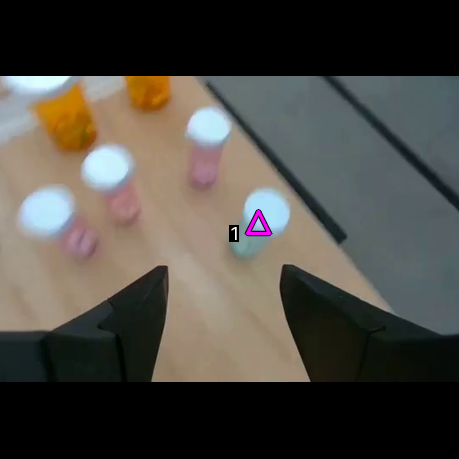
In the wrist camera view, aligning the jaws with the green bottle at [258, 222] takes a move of 2.2 cm to the right and 0.5 cm up.
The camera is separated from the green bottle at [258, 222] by 15.6 cm.
